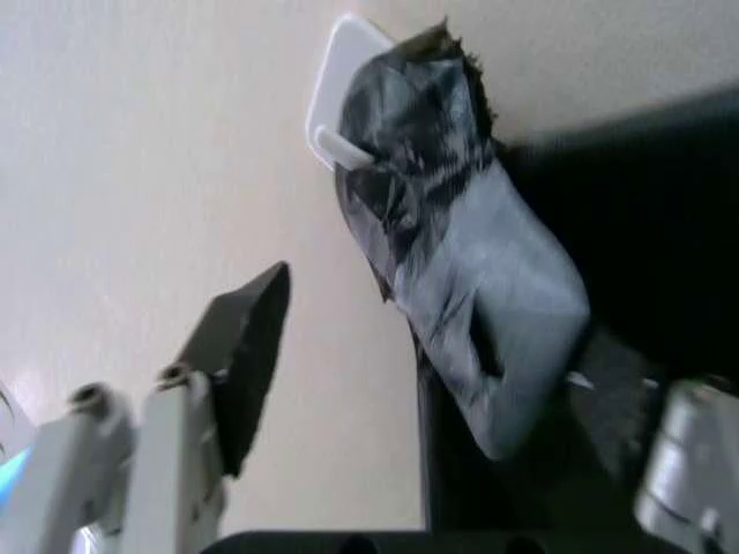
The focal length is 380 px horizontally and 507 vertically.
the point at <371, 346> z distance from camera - 21 centimeters
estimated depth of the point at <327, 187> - 19 centimeters
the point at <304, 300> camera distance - 22 centimeters
